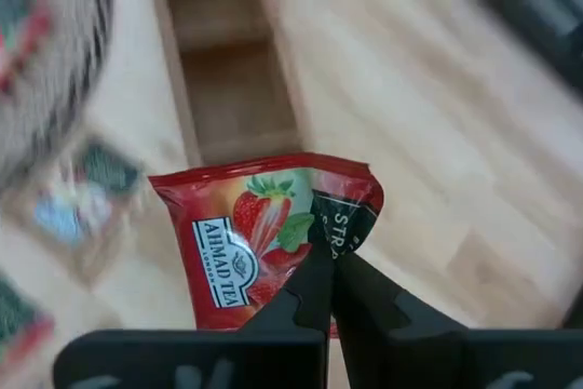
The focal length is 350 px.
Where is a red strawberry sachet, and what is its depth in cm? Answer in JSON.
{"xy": [258, 209], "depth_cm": 10.3}
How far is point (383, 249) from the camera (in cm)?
27.0
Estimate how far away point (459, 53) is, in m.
0.32
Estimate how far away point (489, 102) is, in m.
0.32
